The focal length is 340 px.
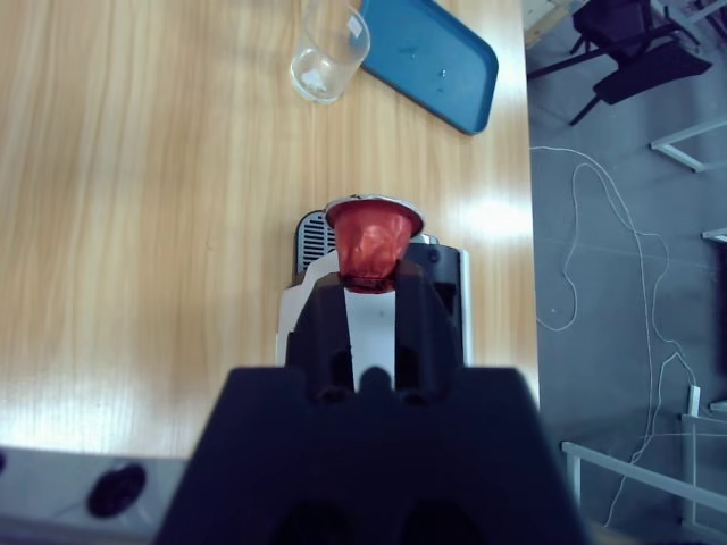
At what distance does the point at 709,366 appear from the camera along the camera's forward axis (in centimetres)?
235.6

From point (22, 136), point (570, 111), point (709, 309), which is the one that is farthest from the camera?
point (709, 309)

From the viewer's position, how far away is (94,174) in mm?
311

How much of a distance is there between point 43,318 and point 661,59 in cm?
187.9

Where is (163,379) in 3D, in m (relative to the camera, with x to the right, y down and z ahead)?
(-0.201, 0.087, 0.322)

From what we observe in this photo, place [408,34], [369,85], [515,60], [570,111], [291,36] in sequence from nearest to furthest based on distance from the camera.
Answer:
[291,36] < [369,85] < [408,34] < [515,60] < [570,111]

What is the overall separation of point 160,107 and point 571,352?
189.8 cm

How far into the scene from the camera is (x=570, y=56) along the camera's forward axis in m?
1.841

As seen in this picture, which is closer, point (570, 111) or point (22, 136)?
point (22, 136)

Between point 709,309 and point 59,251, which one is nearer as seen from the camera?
point 59,251

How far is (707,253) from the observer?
96.66 inches

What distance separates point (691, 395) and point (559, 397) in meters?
1.342

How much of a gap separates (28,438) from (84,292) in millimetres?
131

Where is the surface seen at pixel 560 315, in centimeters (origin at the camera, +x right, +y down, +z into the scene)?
(93.6, 13.0, 168.1)

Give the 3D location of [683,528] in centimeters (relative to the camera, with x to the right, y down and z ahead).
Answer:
(200.3, 154.7, 206.2)

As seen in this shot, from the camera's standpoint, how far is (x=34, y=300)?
0.933ft

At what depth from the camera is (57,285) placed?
29.2 centimetres

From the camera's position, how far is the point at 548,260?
1669mm

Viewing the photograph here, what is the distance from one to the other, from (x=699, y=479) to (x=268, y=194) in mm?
3208

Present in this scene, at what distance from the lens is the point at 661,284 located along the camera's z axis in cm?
212.0

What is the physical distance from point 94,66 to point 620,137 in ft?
8.491

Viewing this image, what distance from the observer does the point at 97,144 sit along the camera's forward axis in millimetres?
313
